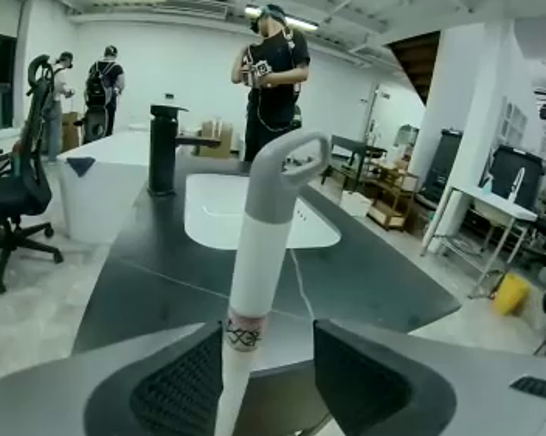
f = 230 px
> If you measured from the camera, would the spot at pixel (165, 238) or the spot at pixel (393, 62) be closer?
the spot at pixel (165, 238)
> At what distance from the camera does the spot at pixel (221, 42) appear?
3.77 meters
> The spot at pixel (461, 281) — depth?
1.78 meters
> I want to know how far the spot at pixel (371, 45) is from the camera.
3.53 meters
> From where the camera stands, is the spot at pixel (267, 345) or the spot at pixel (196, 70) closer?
the spot at pixel (267, 345)
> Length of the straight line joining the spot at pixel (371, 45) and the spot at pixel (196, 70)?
3.33 meters
